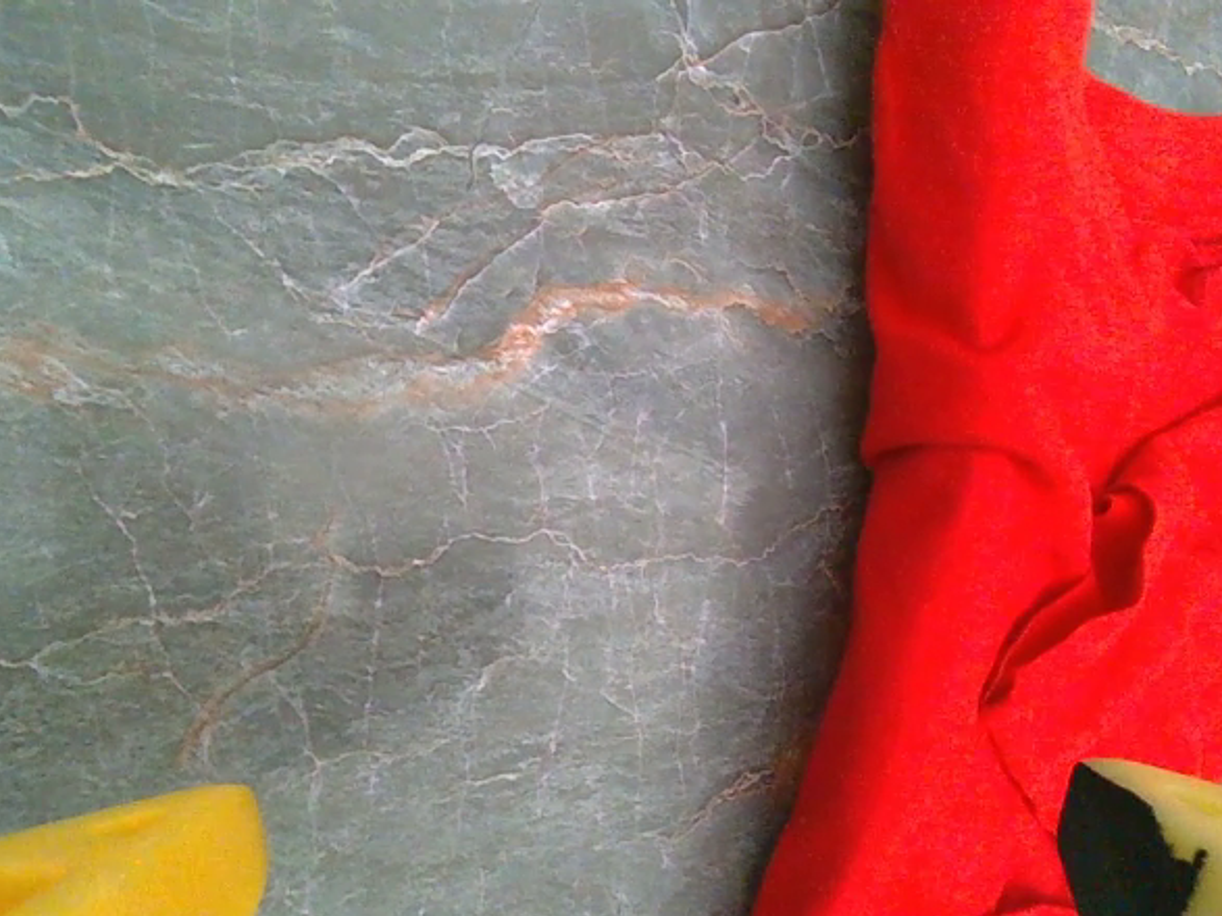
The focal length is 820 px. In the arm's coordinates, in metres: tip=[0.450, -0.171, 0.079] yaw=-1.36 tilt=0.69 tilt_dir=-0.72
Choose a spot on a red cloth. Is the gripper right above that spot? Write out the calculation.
Red cloth: pixel (1096, 286)
Spot straight below the gripper: (467, 678)
Gap right in the image ~ 0.129 m
Gap up in the image ~ 0.075 m
Image right, in the arm's axes = (cos(yaw), sin(yaw)) = (cos(-1.36), sin(-1.36)) = (0.209, -0.978)
Image up, in the arm's axes = (-sin(yaw), cos(yaw)) = (0.978, 0.209)
Move = gap right * image right + gap up * image up = 0.129 * (0.209, -0.978) + 0.075 * (0.978, 0.209) = (0.100, -0.110) m
Goal = tip + move = (0.450, -0.171) + (0.100, -0.110) = (0.550, -0.281) m
Distance to move = sqrt(0.100**2 + (-0.110)**2) = 0.149 m
Lined up (within 0.02 m)? 0.149 >= 0.02, so no
